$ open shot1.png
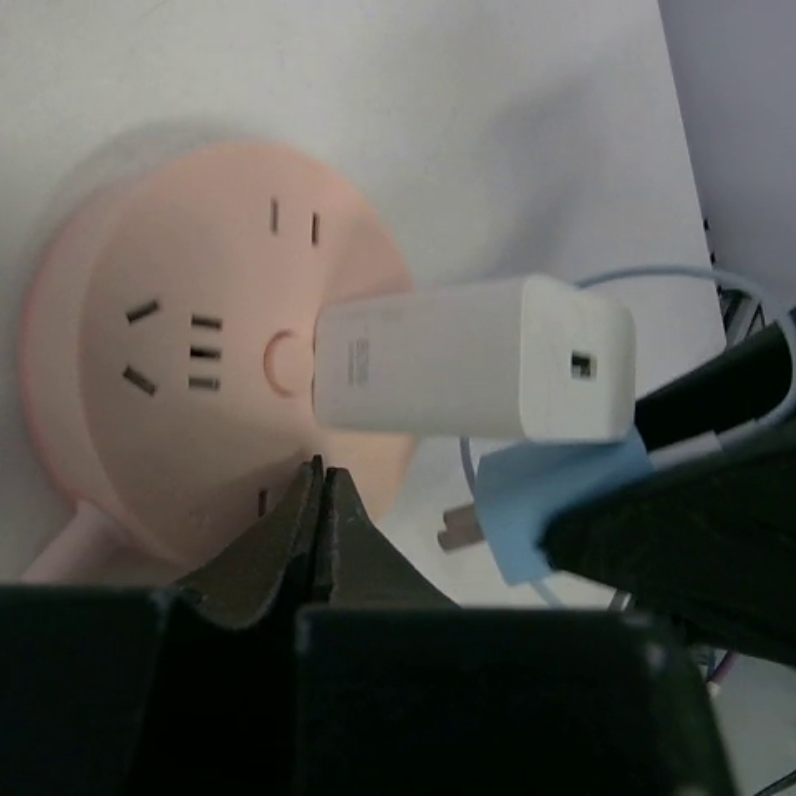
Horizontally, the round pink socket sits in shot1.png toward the left.
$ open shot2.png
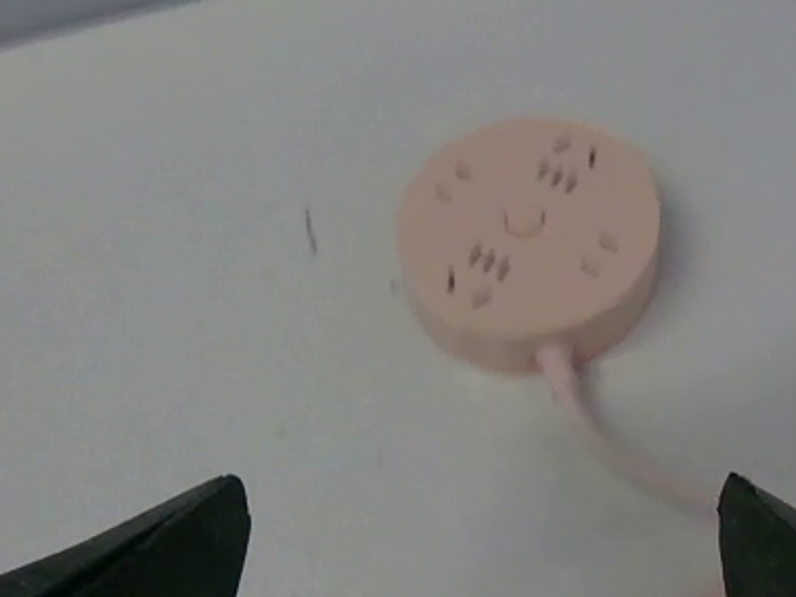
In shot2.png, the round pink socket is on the right.
